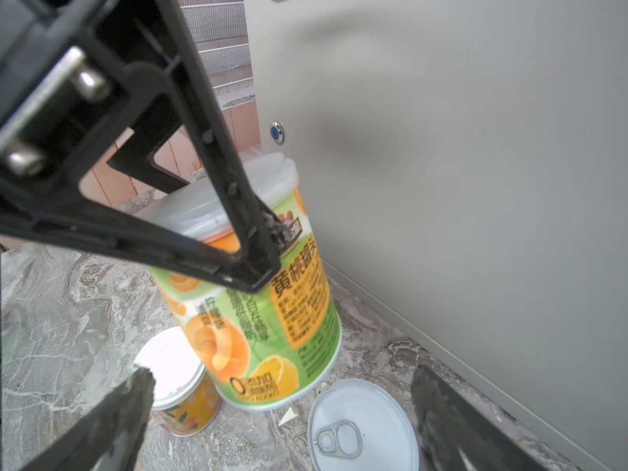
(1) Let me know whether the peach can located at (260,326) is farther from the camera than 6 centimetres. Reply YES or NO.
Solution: YES
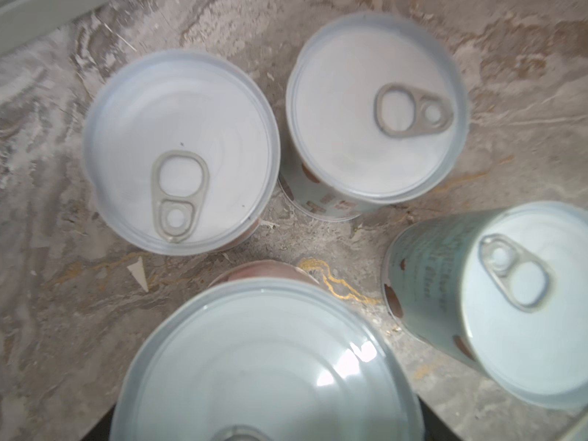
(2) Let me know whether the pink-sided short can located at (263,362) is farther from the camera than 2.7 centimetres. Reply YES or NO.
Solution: YES
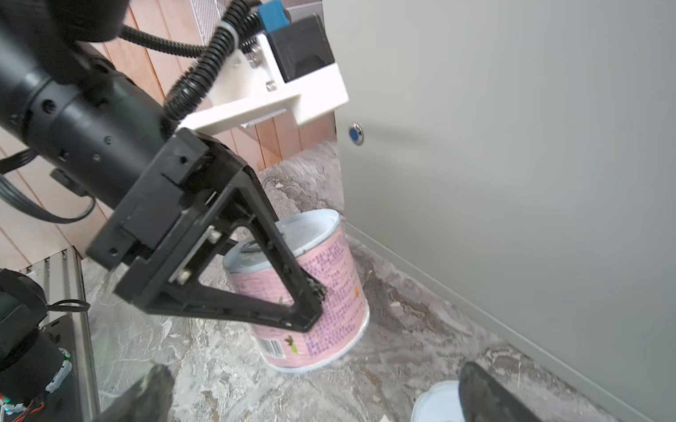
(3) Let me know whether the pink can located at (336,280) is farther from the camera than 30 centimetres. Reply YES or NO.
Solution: NO
